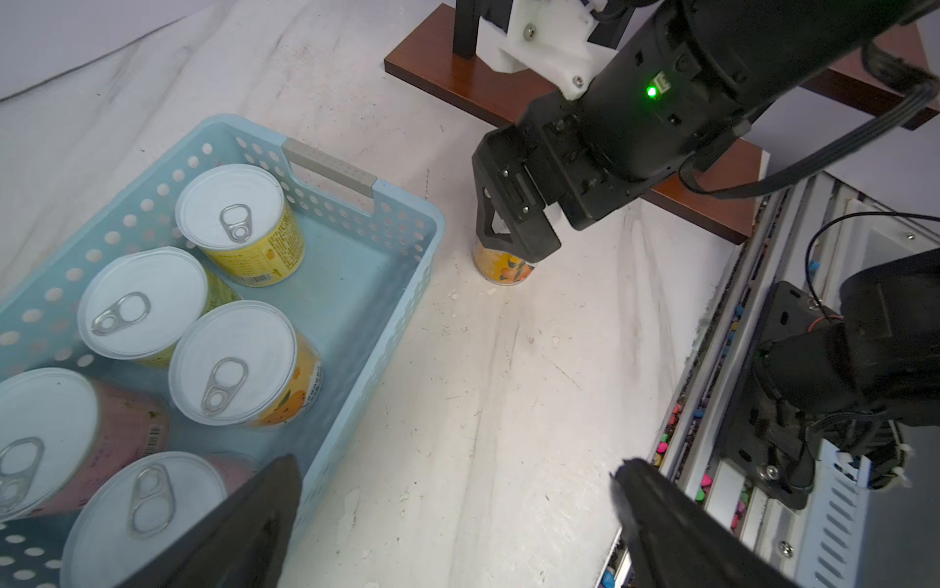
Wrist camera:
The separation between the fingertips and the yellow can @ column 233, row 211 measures 260 mm.
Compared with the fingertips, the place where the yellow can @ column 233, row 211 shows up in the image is higher.
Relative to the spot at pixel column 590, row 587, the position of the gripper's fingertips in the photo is higher.
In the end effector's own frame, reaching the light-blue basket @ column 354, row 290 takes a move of 99 mm to the left, 50 mm down and 209 mm forward.
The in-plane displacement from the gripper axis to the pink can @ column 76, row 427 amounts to 221 mm to the left and 63 mm down.
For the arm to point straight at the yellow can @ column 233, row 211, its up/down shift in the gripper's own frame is 23 mm up.
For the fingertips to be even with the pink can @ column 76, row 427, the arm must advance 73 mm.
